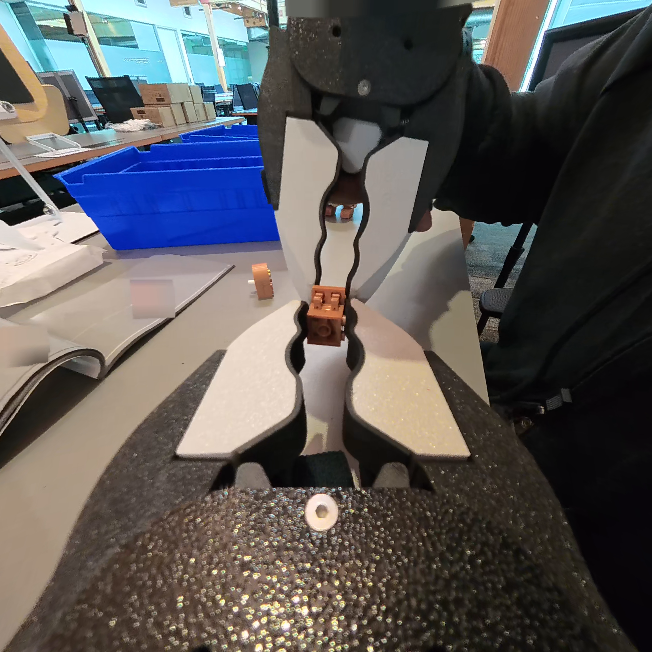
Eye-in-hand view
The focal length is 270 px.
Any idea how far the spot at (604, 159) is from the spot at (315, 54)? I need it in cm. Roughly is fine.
Straight line: 22 centimetres.
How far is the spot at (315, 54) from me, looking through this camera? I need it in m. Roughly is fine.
Estimated at 0.12 metres.
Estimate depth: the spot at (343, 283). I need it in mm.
I'd estimate 324 millimetres.
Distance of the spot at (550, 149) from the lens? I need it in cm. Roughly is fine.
Somewhere near 25 centimetres.
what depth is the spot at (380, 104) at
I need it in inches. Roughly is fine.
5 inches from the camera.
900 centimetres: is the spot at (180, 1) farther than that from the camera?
no
